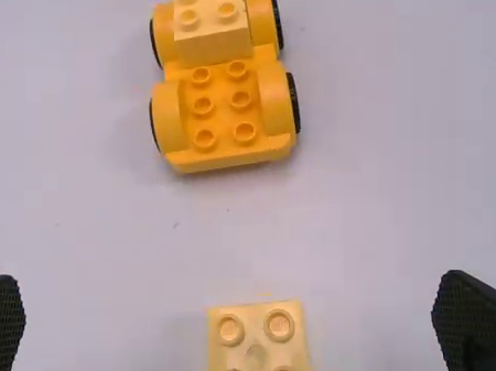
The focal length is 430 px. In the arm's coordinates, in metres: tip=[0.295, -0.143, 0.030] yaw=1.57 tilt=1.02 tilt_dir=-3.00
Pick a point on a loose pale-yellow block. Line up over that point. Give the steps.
Loose pale-yellow block: pixel (257, 353)
Spot straight below the gripper: (265, 328)
Offset right in the image: about -0.003 m
Offset up in the image: about -0.007 m
Image right, in the arm's axes = (cos(yaw), sin(yaw)) = (cos(1.57), sin(1.57)) = (0.001, 1.000)
Image up, in the arm's axes = (-sin(yaw), cos(yaw)) = (-1.000, 0.001)
Move = offset right * image right + offset up * image up = -0.003 * (0.001, 1.000) + (-0.007) * (-1.000, 0.001) = (0.007, -0.003) m
Goal = tip + move = (0.295, -0.143) + (0.007, -0.003) = (0.302, -0.146) m
Length of the move = sqrt(0.007^2 + (-0.003)^2) = 0.008 m
Lined up already (within 0.02 m)? 0.008 < 0.02, so yes
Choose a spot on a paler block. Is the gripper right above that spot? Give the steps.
Paler block: pixel (213, 39)
Spot straight below the gripper: (265, 328)
Offset right in the image: about -0.012 m
Offset up in the image: about 0.109 m
Image right, in the arm's axes = (cos(yaw), sin(yaw)) = (cos(1.57), sin(1.57)) = (0.001, 1.000)
Image up, in the arm's axes = (-sin(yaw), cos(yaw)) = (-1.000, 0.001)
Move = offset right * image right + offset up * image up = -0.012 * (0.001, 1.000) + 0.109 * (-1.000, 0.001) = (-0.109, -0.012) m
Goal = tip + move = (0.295, -0.143) + (-0.109, -0.012) = (0.186, -0.155) m
Length of the move = sqrt((-0.109)^2 + (-0.012)^2) = 0.110 m
Lined up (within 0.02 m)? 0.110 >= 0.02, so no
